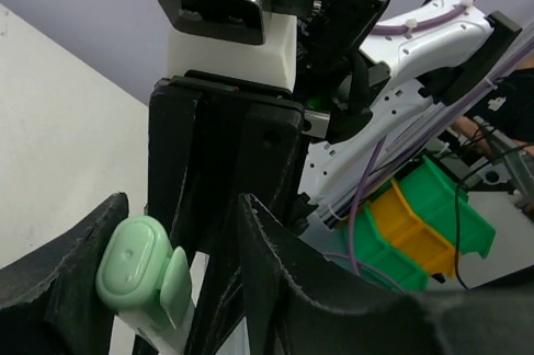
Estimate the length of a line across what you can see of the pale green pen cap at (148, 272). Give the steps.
Physical span ≈ 2.0 cm
Edge pixels: (133, 311), (165, 232)
Span in pixels = √((165 − 133)² + (311 − 232)²) = 85 px
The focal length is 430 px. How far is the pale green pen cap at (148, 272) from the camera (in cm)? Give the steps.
Depth = focal length × physical span ÷ span in pixels = 430 × 2.0 ÷ 85 = 10.1 cm
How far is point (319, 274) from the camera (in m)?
0.079
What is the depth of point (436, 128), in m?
0.785
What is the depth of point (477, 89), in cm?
72.5
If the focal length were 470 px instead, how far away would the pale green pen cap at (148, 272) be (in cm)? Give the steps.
Depth = focal length × physical span ÷ span in pixels = 470 × 2.0 ÷ 85 = 11.1 cm
